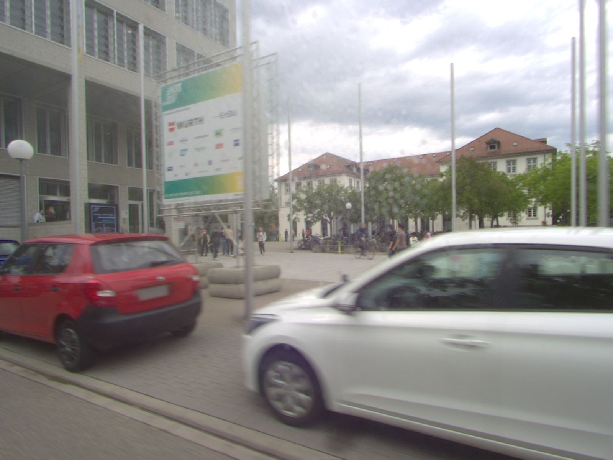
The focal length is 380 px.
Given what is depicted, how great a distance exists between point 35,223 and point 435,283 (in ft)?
81.1

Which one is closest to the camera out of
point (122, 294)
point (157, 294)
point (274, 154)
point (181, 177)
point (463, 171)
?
point (122, 294)

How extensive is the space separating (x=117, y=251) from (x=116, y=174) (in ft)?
77.3

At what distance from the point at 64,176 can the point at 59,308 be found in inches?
916

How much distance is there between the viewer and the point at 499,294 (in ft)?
11.0

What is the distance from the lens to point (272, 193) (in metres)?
8.91

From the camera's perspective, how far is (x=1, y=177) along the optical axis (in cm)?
2169

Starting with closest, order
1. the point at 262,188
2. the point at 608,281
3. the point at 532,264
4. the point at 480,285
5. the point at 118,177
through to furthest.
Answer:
the point at 532,264 → the point at 608,281 → the point at 480,285 → the point at 262,188 → the point at 118,177

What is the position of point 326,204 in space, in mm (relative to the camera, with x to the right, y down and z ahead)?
(1525, -1813, 28074)

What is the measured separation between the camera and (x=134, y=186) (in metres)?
27.8

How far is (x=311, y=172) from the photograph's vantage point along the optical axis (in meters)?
70.5

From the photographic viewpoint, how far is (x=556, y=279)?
3091 mm

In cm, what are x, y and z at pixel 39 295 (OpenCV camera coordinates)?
(-319, 75, 468)

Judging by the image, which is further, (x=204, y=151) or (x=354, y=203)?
(x=354, y=203)

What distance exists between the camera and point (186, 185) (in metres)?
9.69

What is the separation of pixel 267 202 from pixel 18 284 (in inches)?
199

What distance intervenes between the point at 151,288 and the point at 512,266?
3.97m

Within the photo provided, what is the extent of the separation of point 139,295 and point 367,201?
24373mm

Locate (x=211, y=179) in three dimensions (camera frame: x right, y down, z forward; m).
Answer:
(-2.26, -1.17, 9.23)

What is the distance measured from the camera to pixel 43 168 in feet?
75.7

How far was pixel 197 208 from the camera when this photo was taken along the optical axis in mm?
10319

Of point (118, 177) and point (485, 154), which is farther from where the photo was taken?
point (485, 154)

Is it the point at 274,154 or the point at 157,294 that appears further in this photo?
the point at 274,154
